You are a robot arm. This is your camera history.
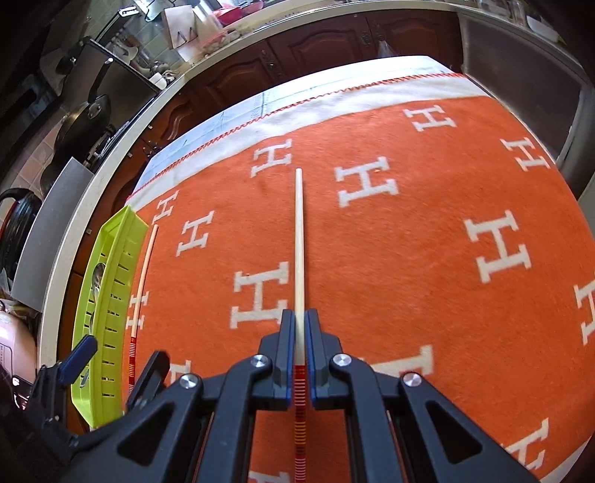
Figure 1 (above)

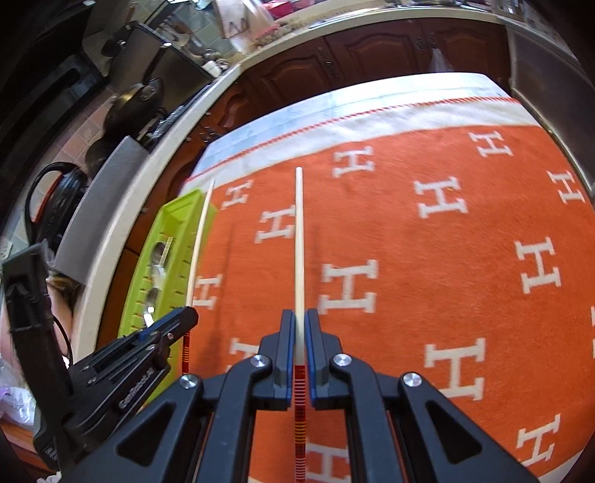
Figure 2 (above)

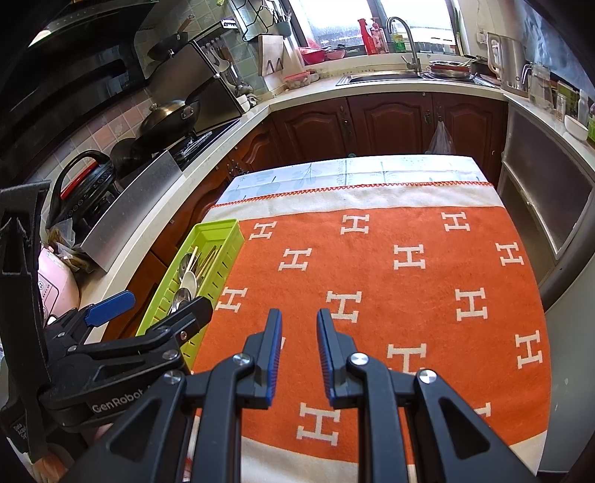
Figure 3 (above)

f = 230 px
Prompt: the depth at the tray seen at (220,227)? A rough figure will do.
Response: Around 44 cm.

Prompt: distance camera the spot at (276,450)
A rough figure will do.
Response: The spot at (276,450) sits about 17 cm away.

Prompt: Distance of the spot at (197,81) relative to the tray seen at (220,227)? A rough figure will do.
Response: 81 cm or so.

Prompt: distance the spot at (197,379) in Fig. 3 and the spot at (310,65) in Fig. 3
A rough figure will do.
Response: It's about 158 cm.

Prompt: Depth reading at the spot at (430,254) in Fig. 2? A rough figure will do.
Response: It's roughly 16 cm from the lens.

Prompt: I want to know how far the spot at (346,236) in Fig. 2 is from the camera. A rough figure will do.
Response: 21 cm or so.

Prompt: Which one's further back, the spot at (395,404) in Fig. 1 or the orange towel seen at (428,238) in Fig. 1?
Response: The orange towel seen at (428,238) in Fig. 1 is the farther one.

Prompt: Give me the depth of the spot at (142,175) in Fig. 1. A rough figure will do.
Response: I'd say 44 cm.

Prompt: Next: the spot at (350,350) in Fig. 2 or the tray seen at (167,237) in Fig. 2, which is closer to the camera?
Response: The spot at (350,350) in Fig. 2 is nearer the lens.

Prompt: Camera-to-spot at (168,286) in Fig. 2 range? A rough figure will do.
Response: Roughly 24 cm.

